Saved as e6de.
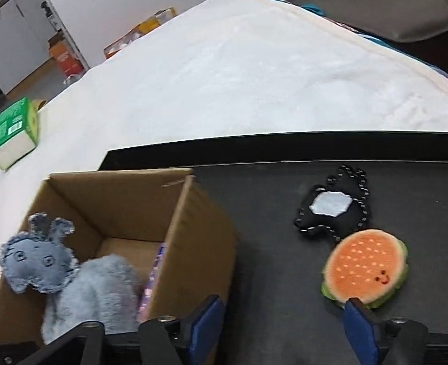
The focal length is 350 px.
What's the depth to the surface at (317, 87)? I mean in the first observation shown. It's about 38.0 cm away.
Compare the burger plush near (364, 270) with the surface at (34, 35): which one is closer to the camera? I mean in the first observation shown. Should be the burger plush near (364, 270).
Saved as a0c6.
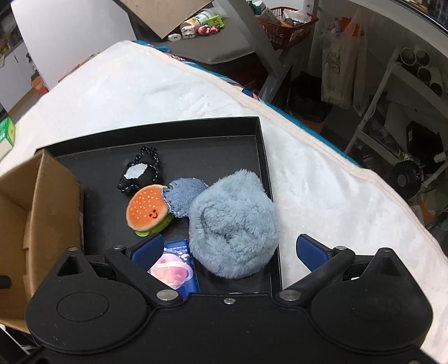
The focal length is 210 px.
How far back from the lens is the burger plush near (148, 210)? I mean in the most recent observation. Close to 20.3 cm.
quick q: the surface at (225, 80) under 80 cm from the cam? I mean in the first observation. yes
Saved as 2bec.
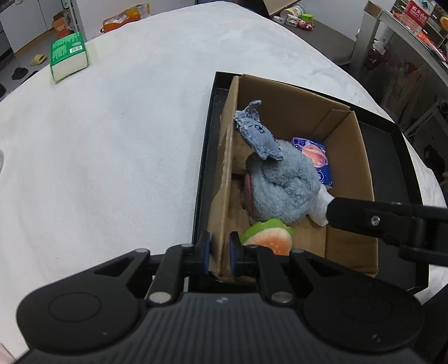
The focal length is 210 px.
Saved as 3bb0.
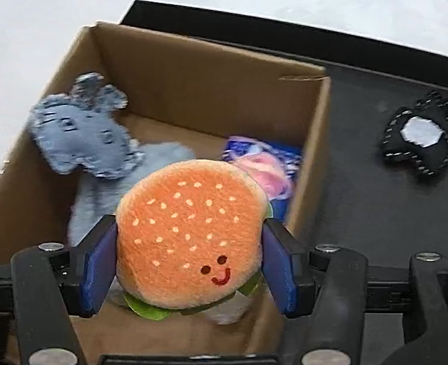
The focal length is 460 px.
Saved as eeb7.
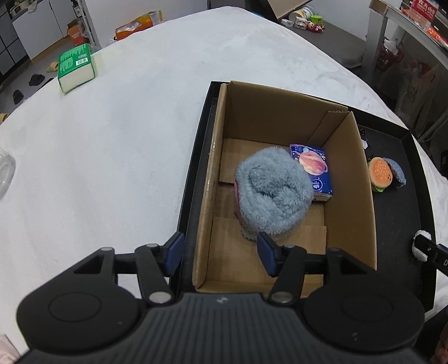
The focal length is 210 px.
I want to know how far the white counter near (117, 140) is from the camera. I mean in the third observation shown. Looks like 27.6 cm.
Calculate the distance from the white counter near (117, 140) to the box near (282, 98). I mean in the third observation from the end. Best guess: 23.4 cm.
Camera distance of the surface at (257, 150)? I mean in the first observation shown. Estimated at 32.3 cm.
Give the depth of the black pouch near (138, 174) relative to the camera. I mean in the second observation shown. The depth is 23.8 cm.
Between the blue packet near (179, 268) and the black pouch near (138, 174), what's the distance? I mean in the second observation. I get 12.5 cm.
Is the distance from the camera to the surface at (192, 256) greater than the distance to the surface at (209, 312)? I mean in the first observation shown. yes
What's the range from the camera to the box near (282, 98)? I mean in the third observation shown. 22.0 cm, roughly.
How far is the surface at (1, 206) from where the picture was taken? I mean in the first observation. About 52.4 cm from the camera.
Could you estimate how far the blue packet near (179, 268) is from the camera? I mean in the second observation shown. Roughly 18.3 cm from the viewpoint.
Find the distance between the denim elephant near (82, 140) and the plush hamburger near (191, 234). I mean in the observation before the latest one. Somewhere around 13.1 cm.
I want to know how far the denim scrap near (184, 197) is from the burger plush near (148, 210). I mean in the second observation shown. Close to 4.0 cm.
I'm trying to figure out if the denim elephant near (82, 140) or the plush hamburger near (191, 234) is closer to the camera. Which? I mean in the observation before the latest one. The nearer one is the plush hamburger.
